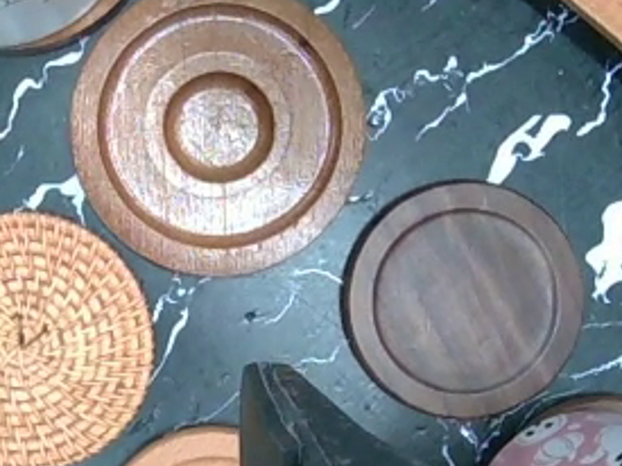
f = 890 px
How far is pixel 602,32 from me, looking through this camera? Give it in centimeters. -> 34.2 centimeters
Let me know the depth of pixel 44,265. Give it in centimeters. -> 32.3 centimeters
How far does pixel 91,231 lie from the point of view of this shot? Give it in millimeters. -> 328 millimeters
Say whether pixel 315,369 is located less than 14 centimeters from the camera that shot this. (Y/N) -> N
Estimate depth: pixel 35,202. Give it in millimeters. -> 328 millimeters
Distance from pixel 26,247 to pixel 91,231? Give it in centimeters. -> 2.5 centimeters
